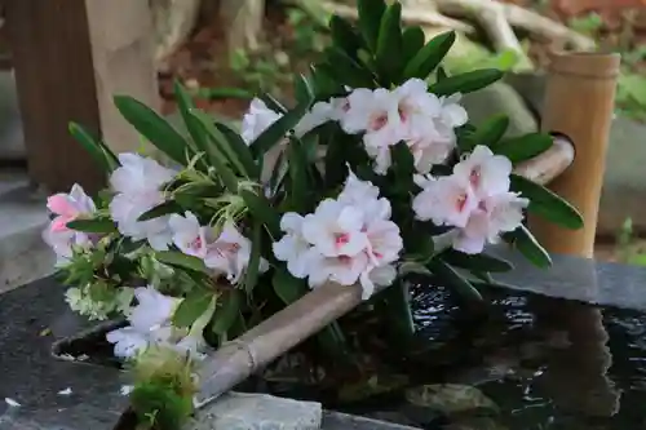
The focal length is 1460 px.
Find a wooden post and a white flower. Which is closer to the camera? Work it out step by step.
Wooden post: pixel (589, 138), depth ~ 237.3 cm
White flower: pixel (140, 199), depth ~ 170.7 cm
Compare the depths: 170.7 < 237.3
Closer: white flower
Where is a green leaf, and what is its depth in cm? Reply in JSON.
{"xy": [191, 120], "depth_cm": 168.8}
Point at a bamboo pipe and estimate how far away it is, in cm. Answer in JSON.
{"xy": [322, 306], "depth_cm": 165.4}
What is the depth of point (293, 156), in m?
1.723
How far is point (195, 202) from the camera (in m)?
1.690
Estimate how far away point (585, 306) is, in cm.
194.2
